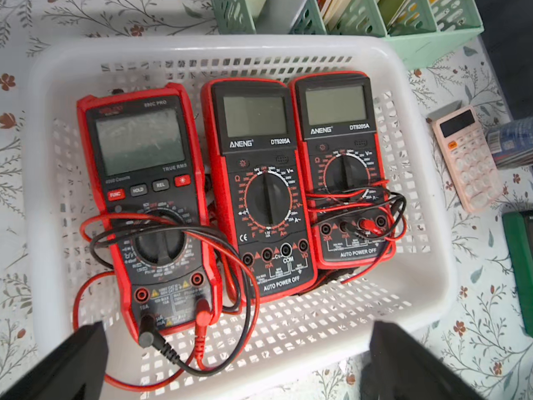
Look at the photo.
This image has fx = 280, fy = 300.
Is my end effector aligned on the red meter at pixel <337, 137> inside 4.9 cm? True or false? False.
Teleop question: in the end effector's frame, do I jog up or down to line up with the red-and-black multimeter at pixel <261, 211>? Down.
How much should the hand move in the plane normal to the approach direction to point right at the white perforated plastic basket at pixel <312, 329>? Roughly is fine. Right: 7 cm, down: 14 cm.
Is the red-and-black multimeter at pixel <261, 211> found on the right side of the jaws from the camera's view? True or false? True.
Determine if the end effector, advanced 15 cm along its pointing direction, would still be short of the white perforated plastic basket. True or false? False.
